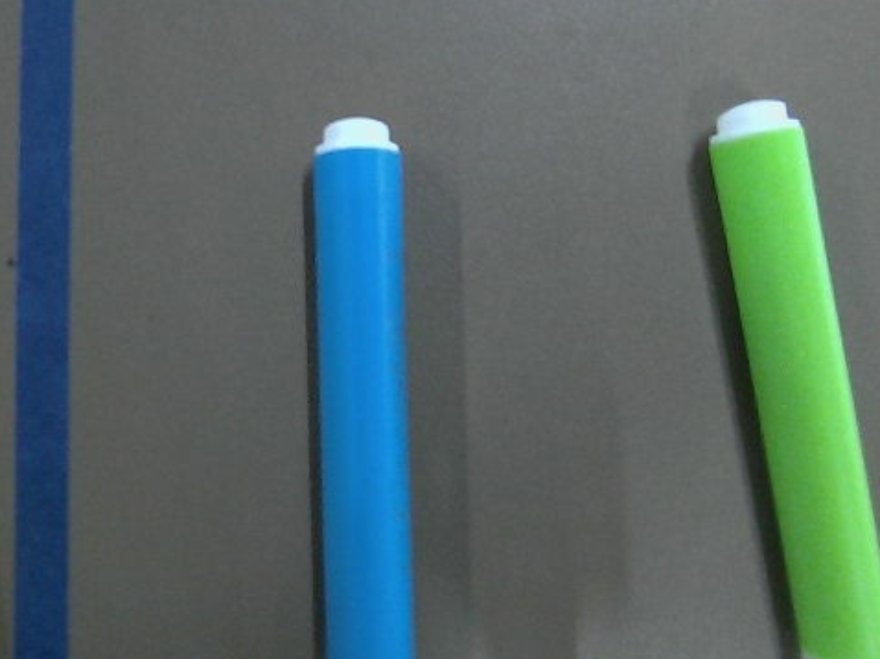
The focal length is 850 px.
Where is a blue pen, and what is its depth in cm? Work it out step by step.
Position in the image: (359, 161)
Edges: (321, 402), (406, 400)
Span in the image = √((406 - 321)² + (402 - 400)²) = 85 px
Real span ≈ 1.5 cm
Depth = focal length × real span / span in the image = 850 × 1.5 / 85 = 15.0 cm
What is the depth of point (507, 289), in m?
0.159
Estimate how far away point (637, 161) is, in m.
0.160
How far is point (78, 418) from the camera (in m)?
0.157
